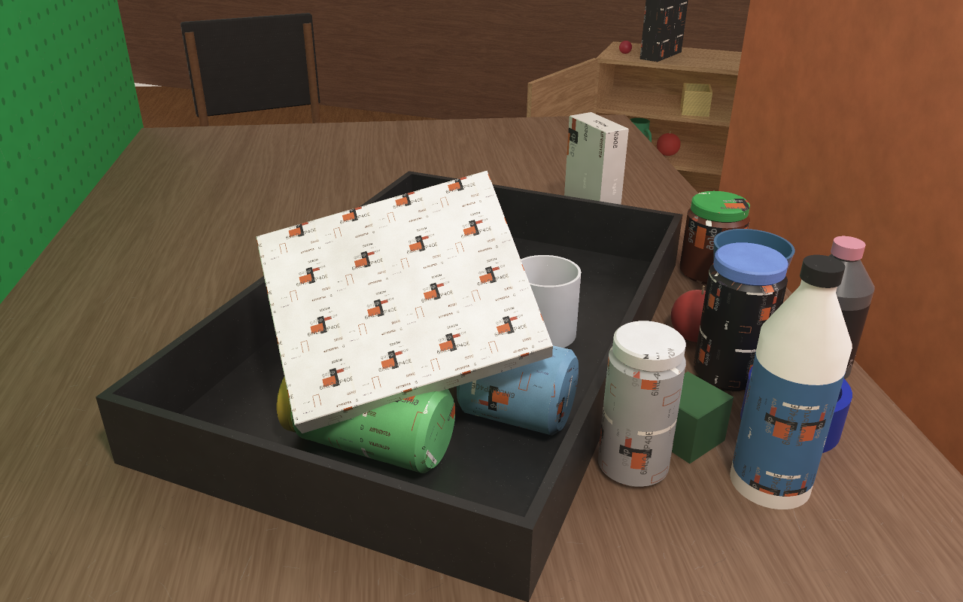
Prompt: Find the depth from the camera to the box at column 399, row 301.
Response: 709 mm

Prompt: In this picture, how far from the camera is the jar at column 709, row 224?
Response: 992 mm

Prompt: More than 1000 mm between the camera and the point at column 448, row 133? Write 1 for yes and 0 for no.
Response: 1

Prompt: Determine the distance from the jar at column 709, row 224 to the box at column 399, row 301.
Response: 465 mm

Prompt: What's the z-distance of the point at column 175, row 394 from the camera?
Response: 774 mm

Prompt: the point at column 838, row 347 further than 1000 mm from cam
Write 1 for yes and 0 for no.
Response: 0

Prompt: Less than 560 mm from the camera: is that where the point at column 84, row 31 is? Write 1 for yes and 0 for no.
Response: 0

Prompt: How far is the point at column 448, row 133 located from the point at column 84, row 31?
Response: 648 mm

